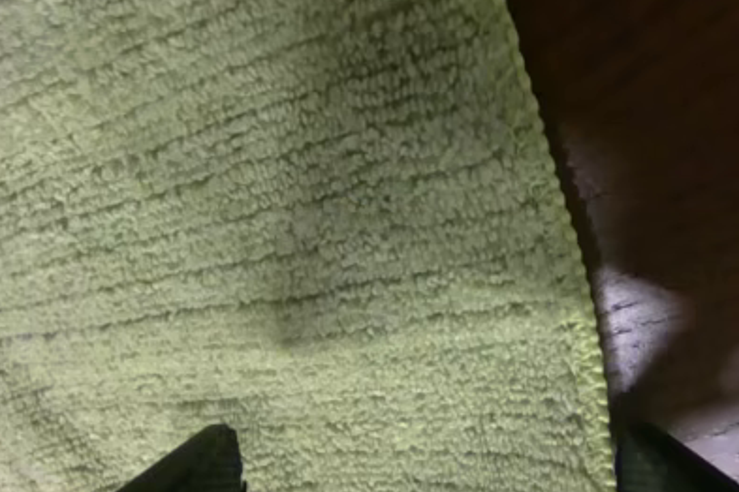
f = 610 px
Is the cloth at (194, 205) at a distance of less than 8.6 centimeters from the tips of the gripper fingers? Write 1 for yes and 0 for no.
1
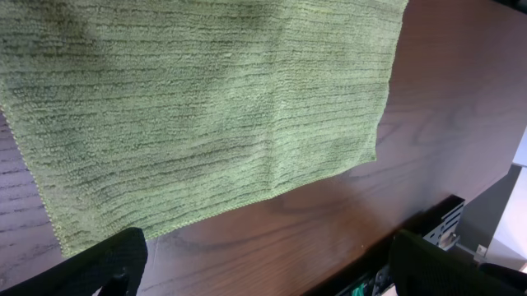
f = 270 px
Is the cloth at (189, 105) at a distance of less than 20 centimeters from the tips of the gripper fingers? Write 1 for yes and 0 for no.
1
